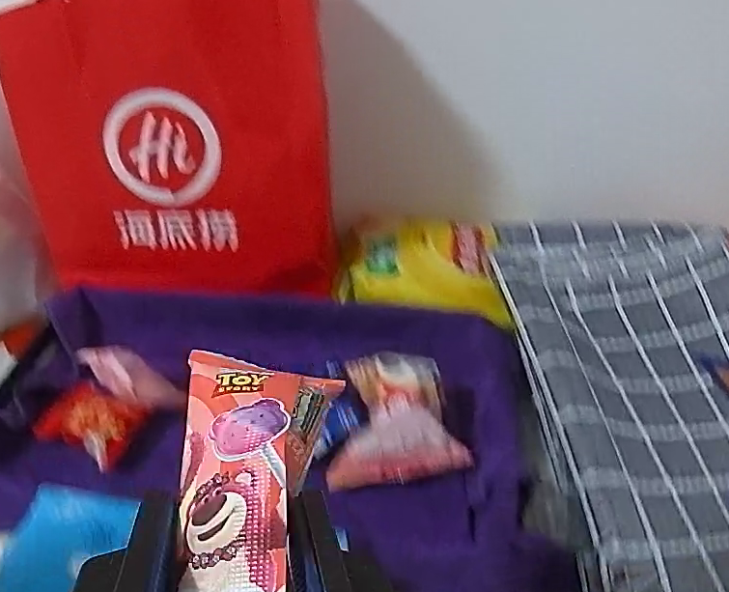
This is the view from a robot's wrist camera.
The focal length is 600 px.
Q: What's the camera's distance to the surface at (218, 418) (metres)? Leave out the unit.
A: 0.117
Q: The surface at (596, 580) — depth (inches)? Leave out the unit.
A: 10.6
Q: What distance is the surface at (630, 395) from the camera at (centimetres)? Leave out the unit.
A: 37.2
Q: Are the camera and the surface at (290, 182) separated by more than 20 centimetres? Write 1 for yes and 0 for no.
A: 1
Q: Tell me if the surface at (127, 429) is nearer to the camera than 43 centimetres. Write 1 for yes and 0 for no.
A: 1
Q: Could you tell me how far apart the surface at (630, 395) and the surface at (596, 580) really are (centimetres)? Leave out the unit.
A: 14.0
